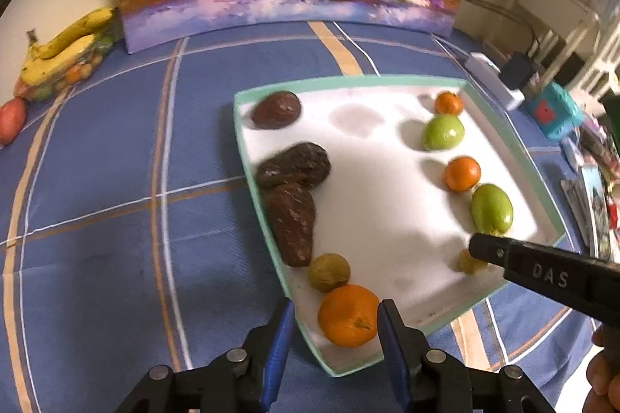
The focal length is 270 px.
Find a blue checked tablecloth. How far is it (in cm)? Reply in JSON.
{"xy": [112, 212], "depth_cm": 16.7}
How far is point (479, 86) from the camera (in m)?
0.336
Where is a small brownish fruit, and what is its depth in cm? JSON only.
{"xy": [329, 272], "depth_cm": 16.2}
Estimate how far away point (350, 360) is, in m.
0.162
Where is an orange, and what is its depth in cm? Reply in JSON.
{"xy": [348, 316], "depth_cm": 14.3}
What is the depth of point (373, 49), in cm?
30.4
